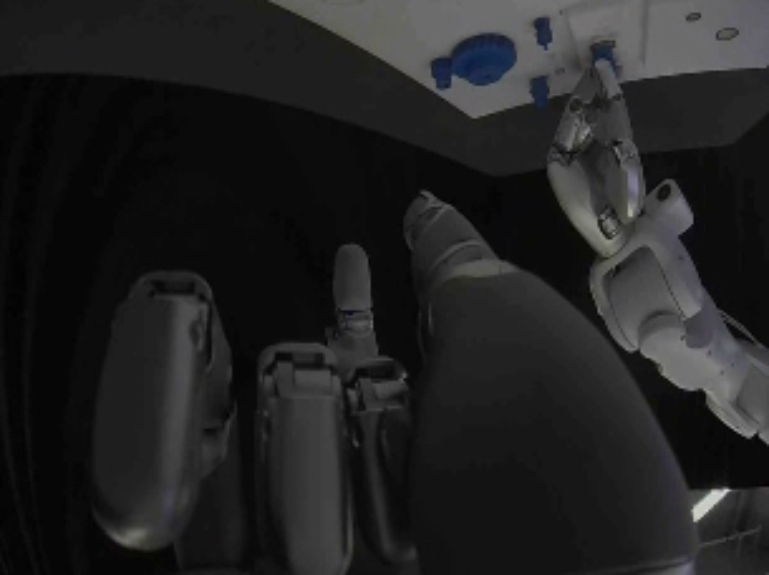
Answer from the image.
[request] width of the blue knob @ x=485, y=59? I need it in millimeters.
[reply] 48
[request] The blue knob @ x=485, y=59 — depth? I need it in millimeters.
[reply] 264
